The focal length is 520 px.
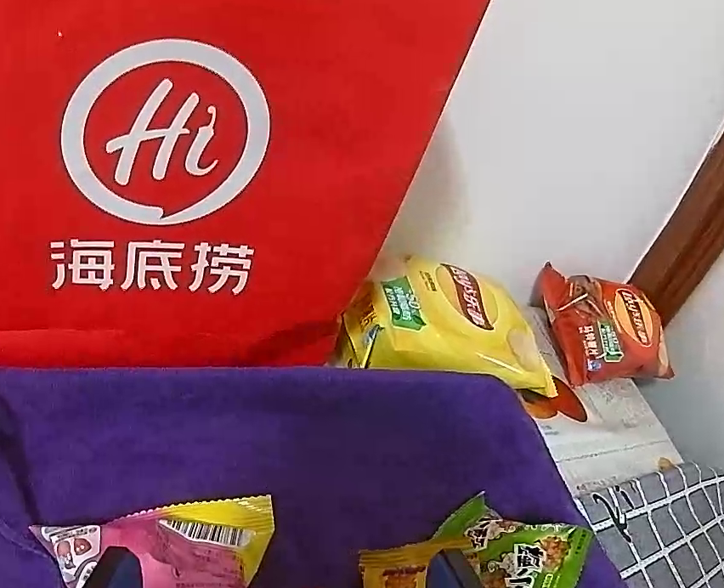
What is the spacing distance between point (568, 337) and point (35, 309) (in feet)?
1.42

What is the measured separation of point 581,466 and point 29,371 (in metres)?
0.38

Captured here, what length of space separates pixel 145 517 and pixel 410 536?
0.14 m

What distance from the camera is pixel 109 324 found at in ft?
0.77

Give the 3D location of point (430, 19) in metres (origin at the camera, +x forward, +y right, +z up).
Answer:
(0.194, 0.031, 0.115)

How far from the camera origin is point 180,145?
19.9 centimetres

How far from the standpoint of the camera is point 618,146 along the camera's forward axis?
45.4 cm

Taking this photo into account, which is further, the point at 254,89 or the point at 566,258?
the point at 566,258

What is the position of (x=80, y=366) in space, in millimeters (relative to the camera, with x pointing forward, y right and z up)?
(239, -144, -32)

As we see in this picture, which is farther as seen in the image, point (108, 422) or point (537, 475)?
point (537, 475)

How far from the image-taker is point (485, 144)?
15.79 inches

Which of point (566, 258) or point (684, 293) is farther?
point (684, 293)

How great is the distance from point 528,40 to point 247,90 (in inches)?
10.14

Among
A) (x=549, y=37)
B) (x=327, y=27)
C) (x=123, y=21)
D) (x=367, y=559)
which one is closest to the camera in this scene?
(x=123, y=21)

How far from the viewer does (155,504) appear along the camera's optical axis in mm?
218

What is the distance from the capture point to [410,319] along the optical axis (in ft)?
1.13

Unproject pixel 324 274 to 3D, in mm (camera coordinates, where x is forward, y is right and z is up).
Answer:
(265, -19, 10)

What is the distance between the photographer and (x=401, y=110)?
0.722ft

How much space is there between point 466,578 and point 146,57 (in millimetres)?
192

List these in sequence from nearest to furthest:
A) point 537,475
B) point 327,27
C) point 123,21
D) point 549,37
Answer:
point 123,21
point 327,27
point 537,475
point 549,37

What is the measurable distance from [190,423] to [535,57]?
356mm

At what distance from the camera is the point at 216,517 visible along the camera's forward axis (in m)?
0.19

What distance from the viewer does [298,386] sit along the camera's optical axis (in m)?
0.28
